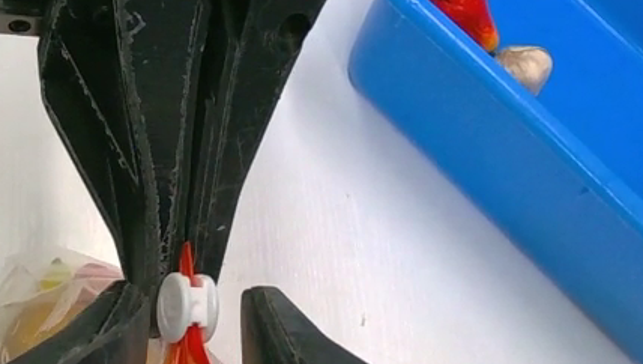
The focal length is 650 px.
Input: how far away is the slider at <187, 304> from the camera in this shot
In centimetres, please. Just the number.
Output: 14.1
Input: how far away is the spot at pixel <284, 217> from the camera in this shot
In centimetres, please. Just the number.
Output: 45.1
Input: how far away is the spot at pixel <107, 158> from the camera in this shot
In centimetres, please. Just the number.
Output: 16.9
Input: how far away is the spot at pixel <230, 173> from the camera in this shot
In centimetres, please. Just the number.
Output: 15.0
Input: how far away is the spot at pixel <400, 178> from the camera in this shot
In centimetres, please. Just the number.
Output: 49.8
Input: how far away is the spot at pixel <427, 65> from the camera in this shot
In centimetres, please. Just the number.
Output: 43.3
